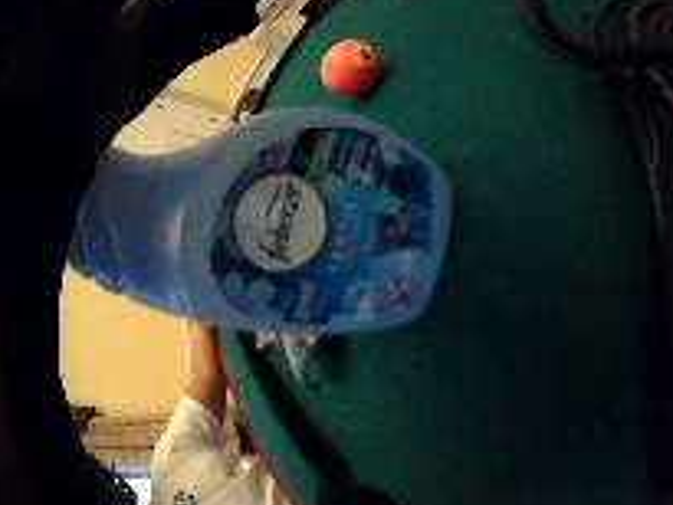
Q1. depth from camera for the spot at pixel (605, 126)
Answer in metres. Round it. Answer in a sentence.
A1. The range from the camera to the spot at pixel (605, 126) is 0.07m.

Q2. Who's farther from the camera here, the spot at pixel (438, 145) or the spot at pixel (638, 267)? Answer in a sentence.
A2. Ranking the spot at pixel (438, 145) and the spot at pixel (638, 267) by depth, the farther comes out as the spot at pixel (438, 145).

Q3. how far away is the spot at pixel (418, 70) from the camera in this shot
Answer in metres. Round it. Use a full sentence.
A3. The distance between the camera and the spot at pixel (418, 70) comes out to 0.19m.

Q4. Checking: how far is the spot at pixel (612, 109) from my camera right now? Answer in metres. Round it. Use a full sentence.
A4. The distance between the camera and the spot at pixel (612, 109) comes out to 0.06m.

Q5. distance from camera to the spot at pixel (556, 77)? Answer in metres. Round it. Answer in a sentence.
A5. Measured from the camera, the spot at pixel (556, 77) is 0.09m away.

